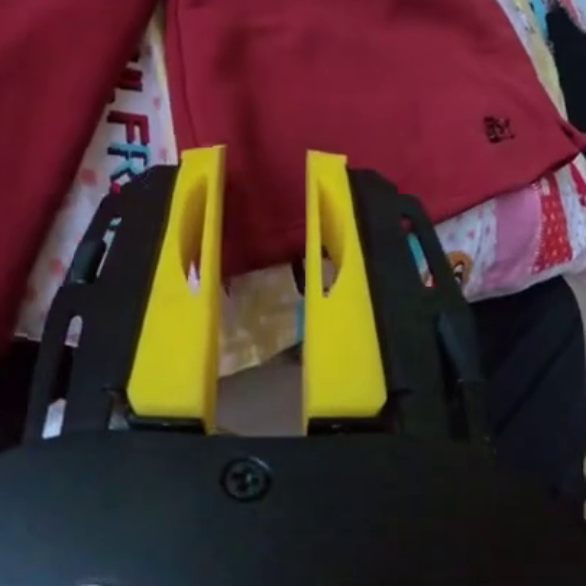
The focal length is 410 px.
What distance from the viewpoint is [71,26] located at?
0.144 m

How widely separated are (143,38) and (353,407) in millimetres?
200

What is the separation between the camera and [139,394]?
70 mm

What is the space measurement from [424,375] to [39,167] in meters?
0.161

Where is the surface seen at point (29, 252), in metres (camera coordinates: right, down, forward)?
(-0.112, -0.011, 0.153)

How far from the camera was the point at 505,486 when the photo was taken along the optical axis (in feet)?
0.192

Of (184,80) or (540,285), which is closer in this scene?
(184,80)

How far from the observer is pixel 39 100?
0.462 ft

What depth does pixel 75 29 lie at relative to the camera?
14.5 centimetres

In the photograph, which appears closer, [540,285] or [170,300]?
[170,300]

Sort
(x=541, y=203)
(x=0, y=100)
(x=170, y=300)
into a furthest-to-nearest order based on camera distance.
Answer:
1. (x=541, y=203)
2. (x=0, y=100)
3. (x=170, y=300)

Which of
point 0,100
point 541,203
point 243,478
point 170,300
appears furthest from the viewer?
point 541,203

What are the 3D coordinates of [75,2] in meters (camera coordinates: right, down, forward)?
(-0.107, -0.133, 0.143)

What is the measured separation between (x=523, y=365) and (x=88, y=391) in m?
0.466

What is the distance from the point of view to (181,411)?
0.069 meters

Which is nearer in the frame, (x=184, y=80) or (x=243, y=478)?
(x=243, y=478)

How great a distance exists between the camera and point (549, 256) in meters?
0.416

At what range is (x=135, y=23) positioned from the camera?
0.157 meters

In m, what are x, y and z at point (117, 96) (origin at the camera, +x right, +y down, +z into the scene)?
(-0.084, -0.089, 0.164)

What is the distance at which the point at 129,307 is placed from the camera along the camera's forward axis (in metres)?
0.079

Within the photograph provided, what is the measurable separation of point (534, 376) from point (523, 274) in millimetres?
118

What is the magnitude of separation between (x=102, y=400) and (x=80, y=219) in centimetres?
12.2

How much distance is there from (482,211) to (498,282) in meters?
0.085
